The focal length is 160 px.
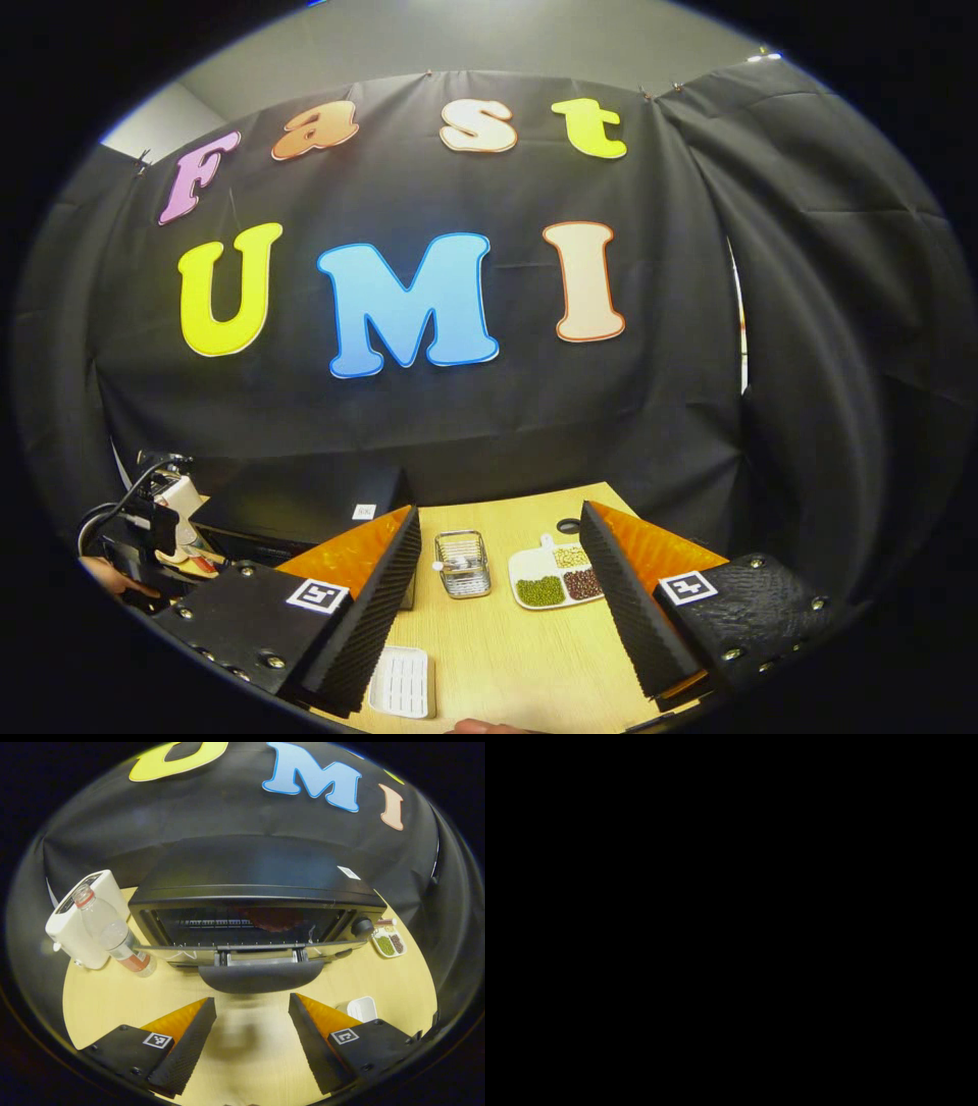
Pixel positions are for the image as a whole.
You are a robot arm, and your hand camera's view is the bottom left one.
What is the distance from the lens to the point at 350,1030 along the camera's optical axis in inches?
2.30

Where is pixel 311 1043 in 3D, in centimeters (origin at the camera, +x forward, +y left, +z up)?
(7.0, -4.4, -8.8)

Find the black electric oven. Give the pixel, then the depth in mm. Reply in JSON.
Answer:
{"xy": [256, 893], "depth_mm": 165}

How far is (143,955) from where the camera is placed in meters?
0.231

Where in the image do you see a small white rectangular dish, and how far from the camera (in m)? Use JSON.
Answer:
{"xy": [362, 1007], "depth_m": 0.206}

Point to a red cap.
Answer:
[83, 896]

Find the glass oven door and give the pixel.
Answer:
(246, 948)

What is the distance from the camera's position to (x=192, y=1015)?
4.10 inches

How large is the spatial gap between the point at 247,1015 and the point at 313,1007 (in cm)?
15.1

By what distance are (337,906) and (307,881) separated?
0.052m

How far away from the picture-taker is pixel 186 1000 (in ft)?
0.750

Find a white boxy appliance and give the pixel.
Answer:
(77, 929)

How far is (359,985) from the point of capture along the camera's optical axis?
24.7 centimetres

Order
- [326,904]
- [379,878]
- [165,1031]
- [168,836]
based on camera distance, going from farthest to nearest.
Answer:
[379,878]
[168,836]
[326,904]
[165,1031]

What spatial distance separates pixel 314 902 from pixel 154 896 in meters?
0.179

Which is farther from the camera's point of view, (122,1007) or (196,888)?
(122,1007)

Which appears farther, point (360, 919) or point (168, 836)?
point (168, 836)

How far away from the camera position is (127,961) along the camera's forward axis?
0.666 feet

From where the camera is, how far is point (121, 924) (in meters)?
0.186

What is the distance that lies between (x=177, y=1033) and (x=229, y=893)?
0.488 feet

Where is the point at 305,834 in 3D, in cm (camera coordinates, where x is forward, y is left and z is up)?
(44.8, -21.6, 35.5)

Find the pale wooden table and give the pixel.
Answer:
(95, 995)

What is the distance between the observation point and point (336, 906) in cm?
16.8
